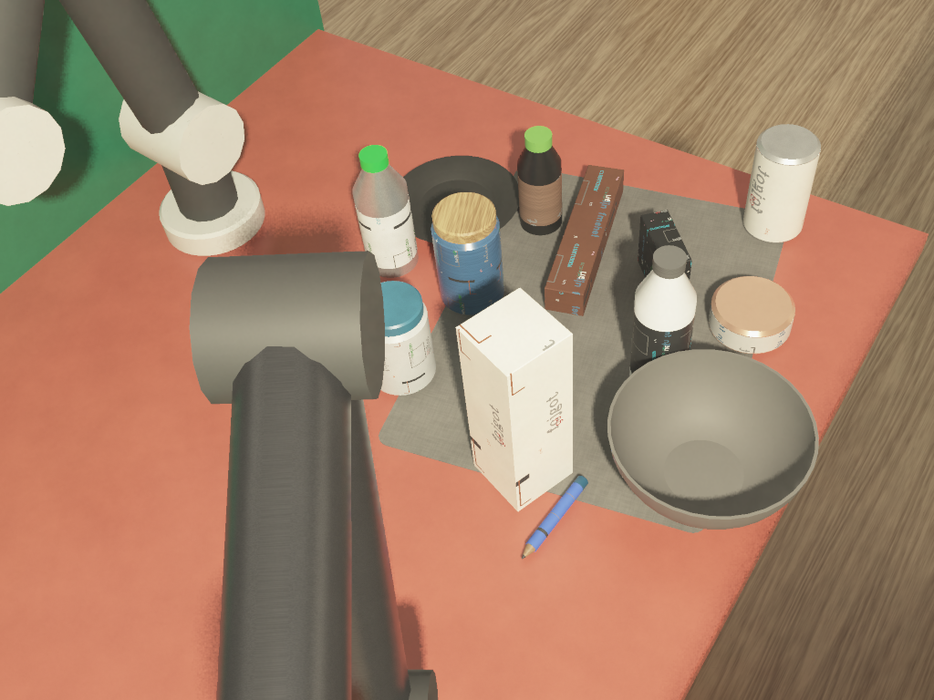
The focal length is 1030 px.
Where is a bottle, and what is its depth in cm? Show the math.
Location: (539, 183)
Edge pixels: (518, 180), (561, 180)
Apparent size = 561 - 518 = 43 px
True size ~ 4.8 cm
Depth = focal length * true size / apparent size = 1030 * 4.8 / 43 = 115.0 cm
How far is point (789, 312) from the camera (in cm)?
106.0
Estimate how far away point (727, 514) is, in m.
0.948
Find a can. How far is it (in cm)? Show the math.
Location: (781, 182)
Edge pixels: (767, 241), (793, 125)
Apparent size = sqrt((793 - 767)**2 + (241 - 125)**2) = 119 px
True size ~ 13.2 cm
Depth = focal length * true size / apparent size = 1030 * 13.2 / 119 = 114.3 cm
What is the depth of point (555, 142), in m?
1.313
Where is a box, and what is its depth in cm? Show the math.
Location: (584, 241)
Edge pixels: (565, 233), (605, 246)
Apparent size = sqrt((605 - 565)**2 + (246 - 233)**2) = 42 px
True size ~ 4.7 cm
Depth = focal length * true size / apparent size = 1030 * 4.7 / 42 = 115.3 cm
